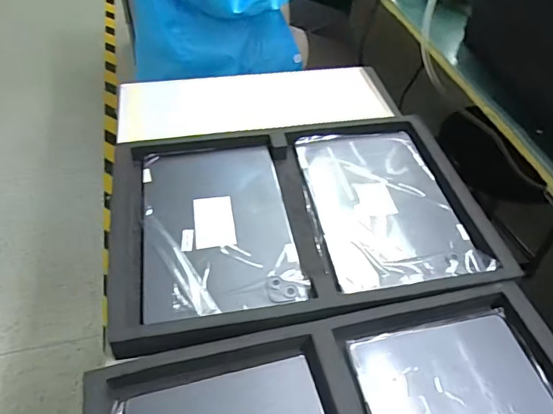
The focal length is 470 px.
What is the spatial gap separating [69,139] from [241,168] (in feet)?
3.748

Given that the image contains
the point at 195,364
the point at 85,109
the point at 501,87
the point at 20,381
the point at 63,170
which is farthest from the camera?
the point at 85,109

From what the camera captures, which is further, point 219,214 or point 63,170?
point 63,170

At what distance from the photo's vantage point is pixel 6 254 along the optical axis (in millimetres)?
1257

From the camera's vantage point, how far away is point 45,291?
46.78 inches

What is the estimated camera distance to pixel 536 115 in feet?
1.724

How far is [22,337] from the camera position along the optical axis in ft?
3.625

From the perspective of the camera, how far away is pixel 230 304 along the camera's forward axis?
480mm

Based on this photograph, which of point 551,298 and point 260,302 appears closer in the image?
point 260,302

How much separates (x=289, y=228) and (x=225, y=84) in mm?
365

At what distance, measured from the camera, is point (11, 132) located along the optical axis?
1.553 meters

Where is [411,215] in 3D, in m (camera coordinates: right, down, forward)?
(0.164, 0.011, 0.576)

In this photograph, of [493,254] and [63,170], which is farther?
[63,170]

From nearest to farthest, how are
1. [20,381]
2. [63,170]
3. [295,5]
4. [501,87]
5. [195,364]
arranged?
[195,364], [501,87], [20,381], [295,5], [63,170]

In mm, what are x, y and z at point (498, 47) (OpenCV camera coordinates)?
(270, -194, 573)

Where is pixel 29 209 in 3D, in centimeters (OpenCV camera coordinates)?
(-71.3, 0.8, 136.2)

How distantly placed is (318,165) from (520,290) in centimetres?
28.3

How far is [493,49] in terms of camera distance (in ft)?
1.910

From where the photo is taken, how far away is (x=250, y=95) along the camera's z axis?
798mm

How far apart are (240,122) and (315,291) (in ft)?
1.198

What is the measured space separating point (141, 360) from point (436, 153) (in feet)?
1.458

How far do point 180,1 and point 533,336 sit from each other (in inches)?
32.15

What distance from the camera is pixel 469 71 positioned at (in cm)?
62.4
